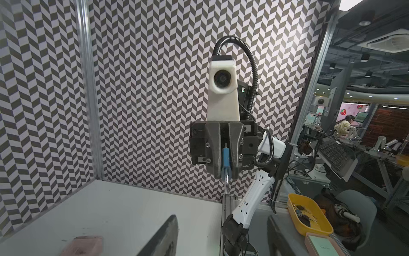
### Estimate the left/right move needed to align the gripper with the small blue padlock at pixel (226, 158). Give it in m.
right 0.007 m

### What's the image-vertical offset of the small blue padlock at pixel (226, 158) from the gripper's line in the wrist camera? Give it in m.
up 0.011 m

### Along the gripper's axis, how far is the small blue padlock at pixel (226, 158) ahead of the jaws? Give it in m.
about 0.055 m

